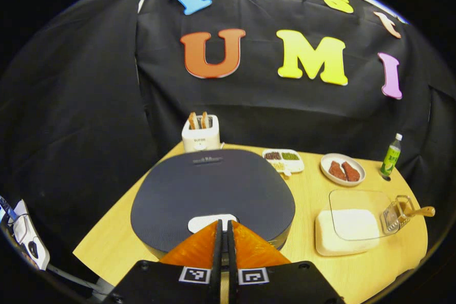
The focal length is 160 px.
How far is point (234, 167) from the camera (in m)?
0.25
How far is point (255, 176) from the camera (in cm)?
22.5
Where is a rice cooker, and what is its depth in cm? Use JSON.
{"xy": [213, 190], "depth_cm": 19.9}
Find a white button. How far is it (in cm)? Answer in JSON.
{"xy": [200, 224], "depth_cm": 15.1}
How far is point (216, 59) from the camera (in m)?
0.65
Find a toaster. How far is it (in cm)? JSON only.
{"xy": [200, 134], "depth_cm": 50.3}
